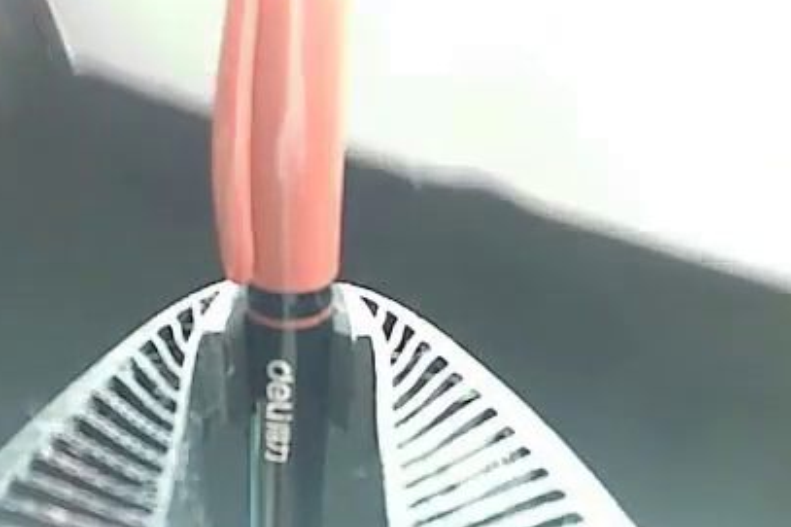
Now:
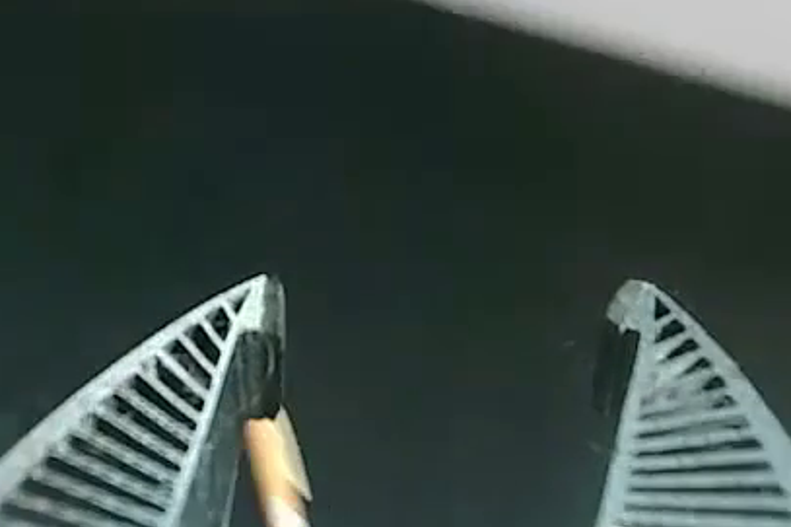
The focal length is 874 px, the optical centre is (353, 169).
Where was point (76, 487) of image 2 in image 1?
on the gripper
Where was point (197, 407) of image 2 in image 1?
on the gripper
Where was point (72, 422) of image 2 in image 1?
on the gripper
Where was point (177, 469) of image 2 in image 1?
on the gripper
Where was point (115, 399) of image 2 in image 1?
on the gripper
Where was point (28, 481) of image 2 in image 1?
on the gripper
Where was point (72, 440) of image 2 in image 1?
on the gripper
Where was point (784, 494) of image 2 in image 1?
on the gripper
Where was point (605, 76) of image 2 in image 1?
out of view
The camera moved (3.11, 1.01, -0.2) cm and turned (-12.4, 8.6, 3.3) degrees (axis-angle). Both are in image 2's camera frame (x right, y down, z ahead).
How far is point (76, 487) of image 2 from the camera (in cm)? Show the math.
Match in image 1: it moves with the camera, so can't triangulate
Depth ≈ 9.2 cm
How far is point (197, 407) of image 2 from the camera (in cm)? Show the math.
Match in image 1: it moves with the camera, so can't triangulate
Depth ≈ 10.8 cm
